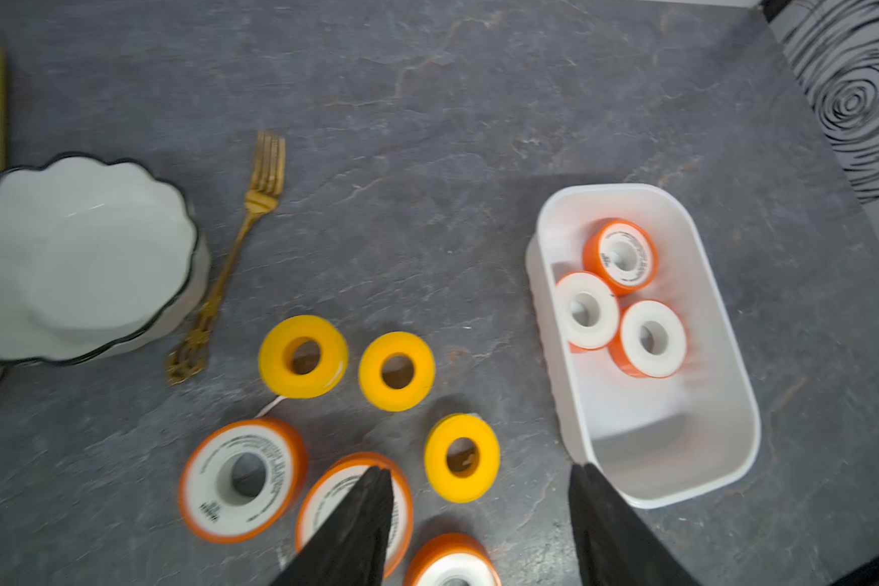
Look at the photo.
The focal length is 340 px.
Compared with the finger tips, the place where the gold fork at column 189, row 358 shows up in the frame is higher.
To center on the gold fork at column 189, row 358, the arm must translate left.
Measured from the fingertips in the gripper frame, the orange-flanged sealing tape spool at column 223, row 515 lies 16.8 cm left, 13.7 cm down and 7.2 cm forward.
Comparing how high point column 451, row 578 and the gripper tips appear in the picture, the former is lower.
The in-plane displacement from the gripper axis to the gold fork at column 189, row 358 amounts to 22.1 cm left and 7.3 cm down.
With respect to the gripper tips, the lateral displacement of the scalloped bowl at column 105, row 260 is 28.5 cm left.
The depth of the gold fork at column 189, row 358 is 25.7 cm.
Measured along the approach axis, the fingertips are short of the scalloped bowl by 17.6 cm.
